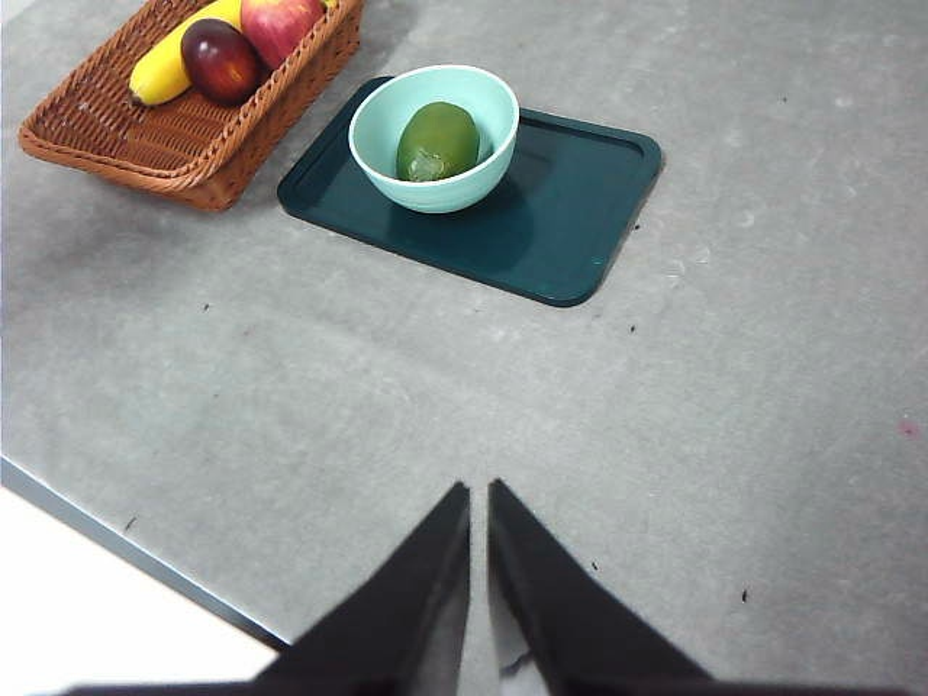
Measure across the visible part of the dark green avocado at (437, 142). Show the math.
Real span ≈ 5.8 cm
Edge pixels: (399, 142), (479, 142)
Apparent span = 479 − 399 = 80 px
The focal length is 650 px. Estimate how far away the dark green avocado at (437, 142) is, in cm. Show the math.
Depth = focal length × real span ÷ apparent span = 650 × 5.8 ÷ 80 = 47.1 cm
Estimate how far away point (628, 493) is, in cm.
36.6
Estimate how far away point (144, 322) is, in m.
0.475
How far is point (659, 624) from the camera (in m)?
0.330
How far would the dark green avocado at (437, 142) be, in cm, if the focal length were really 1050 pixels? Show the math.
Depth = focal length × real span ÷ apparent span = 1050 × 5.8 ÷ 80 = 76.1 cm
